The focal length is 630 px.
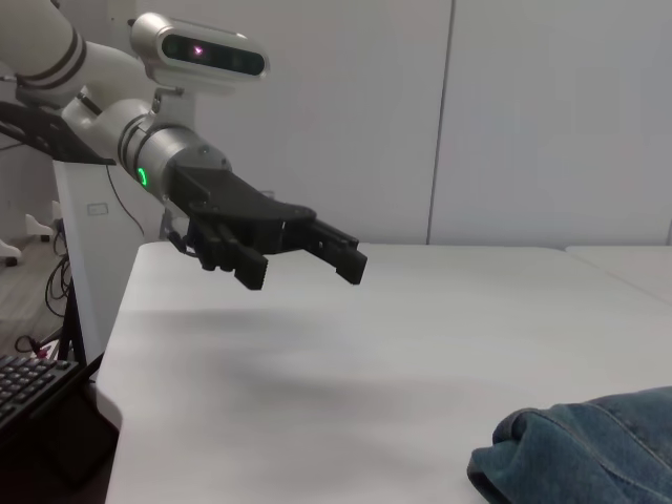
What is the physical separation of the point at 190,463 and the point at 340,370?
0.157 meters

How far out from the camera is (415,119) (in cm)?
82.3

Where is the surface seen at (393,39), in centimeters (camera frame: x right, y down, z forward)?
(6.2, -26.3, 78.5)

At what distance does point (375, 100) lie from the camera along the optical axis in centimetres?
80.7

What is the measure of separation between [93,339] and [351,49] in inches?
40.68

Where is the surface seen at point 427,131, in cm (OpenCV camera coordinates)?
(11.1, -15.9, 83.1)

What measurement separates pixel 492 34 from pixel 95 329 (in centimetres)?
113.3

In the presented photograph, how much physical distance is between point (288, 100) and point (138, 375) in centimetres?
43.3

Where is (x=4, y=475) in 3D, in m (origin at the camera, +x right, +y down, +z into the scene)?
(-0.306, 0.201, 0.581)

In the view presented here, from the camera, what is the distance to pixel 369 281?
0.720m

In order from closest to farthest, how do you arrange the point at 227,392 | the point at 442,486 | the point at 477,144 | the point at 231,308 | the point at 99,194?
the point at 442,486
the point at 227,392
the point at 231,308
the point at 477,144
the point at 99,194

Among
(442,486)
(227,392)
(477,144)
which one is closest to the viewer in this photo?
(442,486)

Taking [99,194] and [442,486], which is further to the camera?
[99,194]

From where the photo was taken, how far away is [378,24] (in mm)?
777

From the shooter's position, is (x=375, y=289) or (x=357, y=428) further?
(x=375, y=289)

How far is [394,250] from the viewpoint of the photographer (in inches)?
33.78

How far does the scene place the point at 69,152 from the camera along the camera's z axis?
56.68 inches

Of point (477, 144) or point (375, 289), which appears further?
point (477, 144)

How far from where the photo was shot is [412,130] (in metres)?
0.828

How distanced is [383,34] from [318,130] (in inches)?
5.55

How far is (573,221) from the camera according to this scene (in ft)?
2.973

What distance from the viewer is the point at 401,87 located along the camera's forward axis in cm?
80.7

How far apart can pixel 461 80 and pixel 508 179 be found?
5.96 inches
